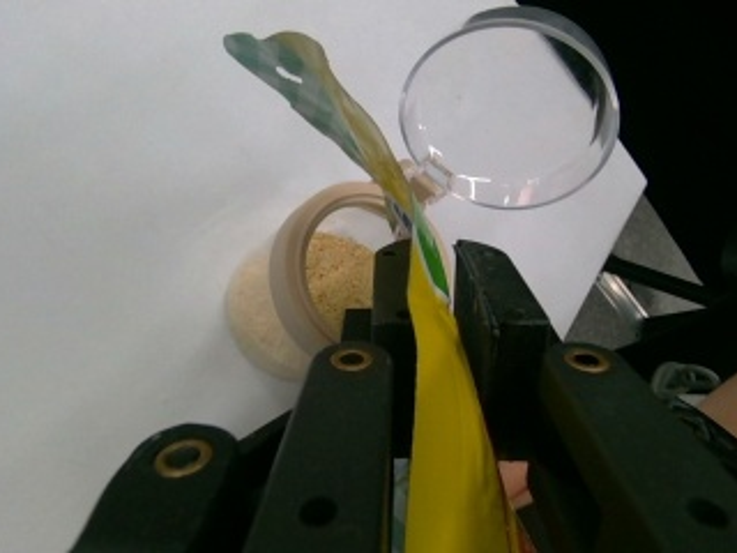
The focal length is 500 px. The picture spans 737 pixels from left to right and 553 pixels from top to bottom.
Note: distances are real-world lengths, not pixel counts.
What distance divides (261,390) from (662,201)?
1.30 m

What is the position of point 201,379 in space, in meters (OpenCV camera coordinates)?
(-0.083, 0.051, 0.253)

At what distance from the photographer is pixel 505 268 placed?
0.10m

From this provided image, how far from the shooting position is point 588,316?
1.42 metres

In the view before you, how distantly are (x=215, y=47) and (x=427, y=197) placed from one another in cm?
16.9

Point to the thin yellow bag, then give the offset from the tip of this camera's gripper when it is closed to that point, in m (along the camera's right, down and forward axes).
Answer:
[452,459], offset (-0.001, 0.025, -0.037)

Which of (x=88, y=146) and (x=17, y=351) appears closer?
(x=17, y=351)

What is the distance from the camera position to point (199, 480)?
5.6 cm

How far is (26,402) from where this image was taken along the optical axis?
0.22m

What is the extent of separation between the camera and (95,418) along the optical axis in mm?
229

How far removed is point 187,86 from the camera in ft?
0.93

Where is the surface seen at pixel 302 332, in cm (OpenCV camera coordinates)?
(-2.5, 2.2, 19.2)

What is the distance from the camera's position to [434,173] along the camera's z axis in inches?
8.42

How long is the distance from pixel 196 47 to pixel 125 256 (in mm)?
131

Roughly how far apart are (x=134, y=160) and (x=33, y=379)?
11.5 cm

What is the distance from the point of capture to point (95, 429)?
0.747 ft

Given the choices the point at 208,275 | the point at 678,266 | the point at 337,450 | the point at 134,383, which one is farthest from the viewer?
the point at 678,266
